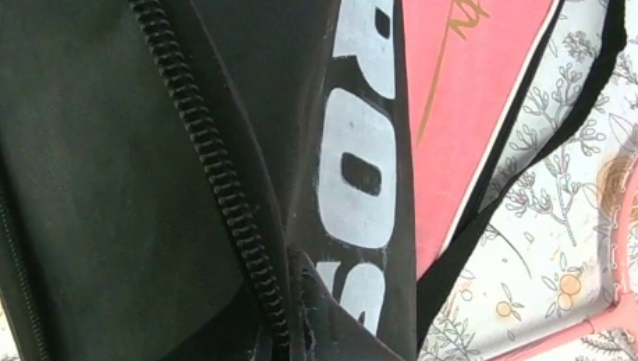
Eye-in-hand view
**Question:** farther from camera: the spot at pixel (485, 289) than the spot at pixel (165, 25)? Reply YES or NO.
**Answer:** YES

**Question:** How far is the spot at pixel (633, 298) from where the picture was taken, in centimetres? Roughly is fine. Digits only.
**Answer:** 33

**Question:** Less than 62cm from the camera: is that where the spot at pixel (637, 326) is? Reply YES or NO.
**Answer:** YES

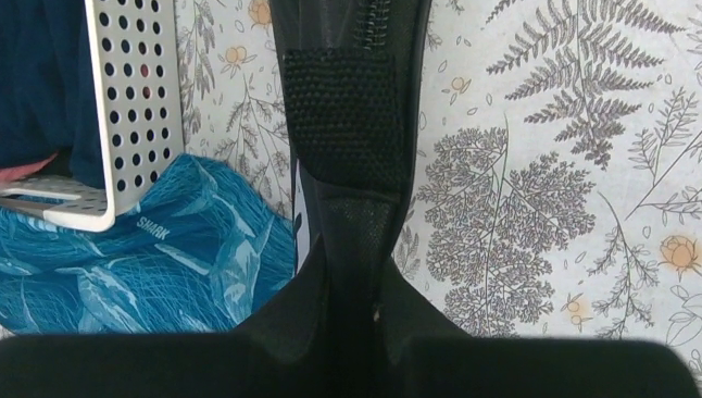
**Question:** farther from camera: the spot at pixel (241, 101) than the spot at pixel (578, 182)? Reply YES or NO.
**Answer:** YES

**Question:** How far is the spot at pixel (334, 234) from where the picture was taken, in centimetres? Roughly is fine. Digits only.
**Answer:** 11

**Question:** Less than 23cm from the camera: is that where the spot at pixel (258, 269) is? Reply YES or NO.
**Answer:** NO

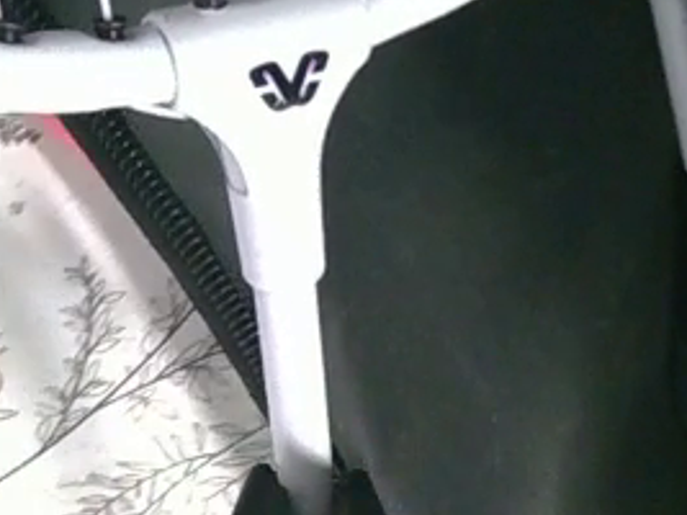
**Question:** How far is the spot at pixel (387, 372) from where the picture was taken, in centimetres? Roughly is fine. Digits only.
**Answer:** 19

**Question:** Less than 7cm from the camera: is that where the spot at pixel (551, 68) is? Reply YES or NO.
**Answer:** NO

